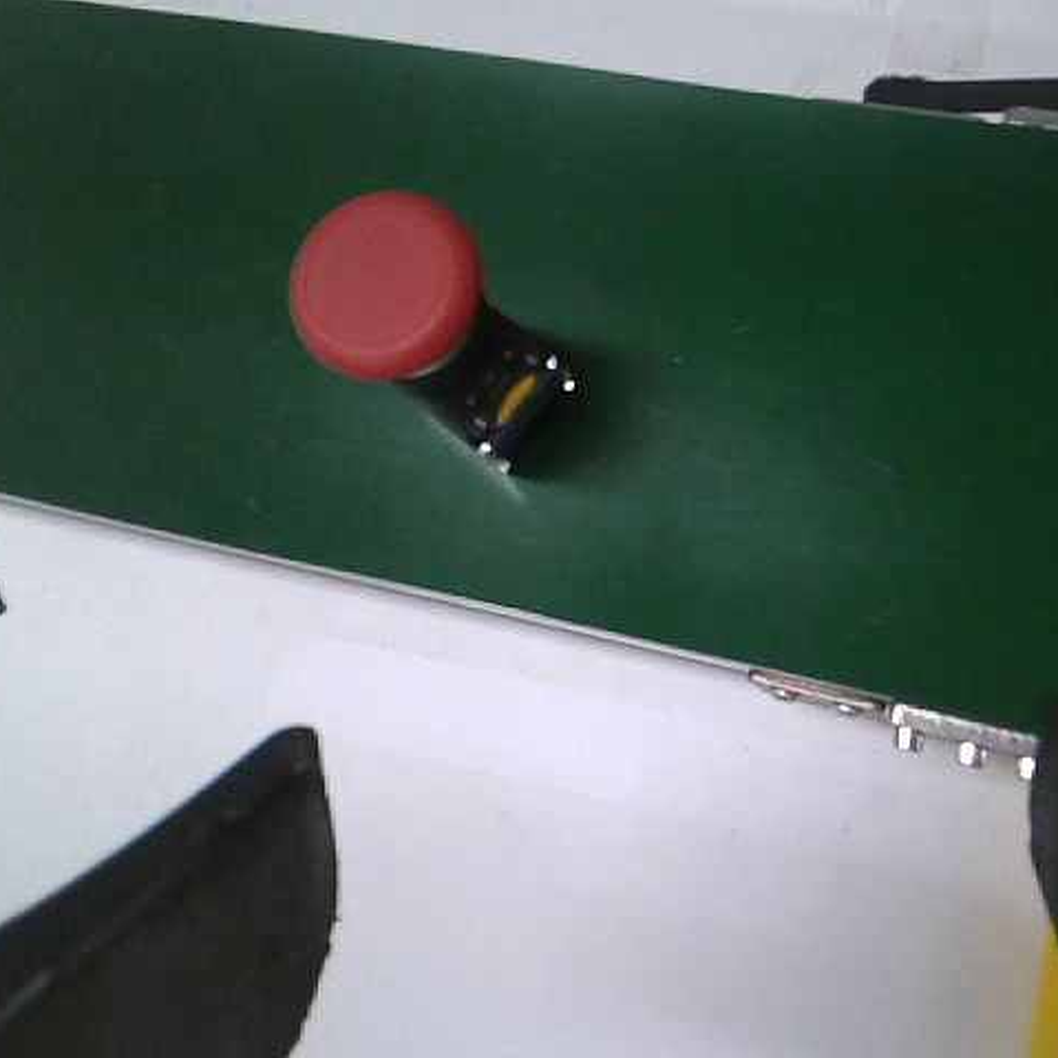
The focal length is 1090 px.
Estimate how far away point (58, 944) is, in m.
0.074
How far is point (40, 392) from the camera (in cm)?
29.9
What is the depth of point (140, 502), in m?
0.289
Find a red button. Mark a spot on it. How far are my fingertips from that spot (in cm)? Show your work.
Where the fingertips would meet: pixel (698, 801), depth ≈ 11.7 cm
Red button: pixel (385, 274), depth ≈ 21.8 cm
Ahead = object depth - fingertip depth = 21.8 - 11.7 = 10.1 cm
Right of the fingertips ≈ -6.0 cm
Down from the fingertips ≈ -7.7 cm
Total distance = sqrt(ahead^2 + right^2 + down^2) = sqrt(10.1^2 + (-6.0)^2 + (-7.7)^2) = 14.0 cm
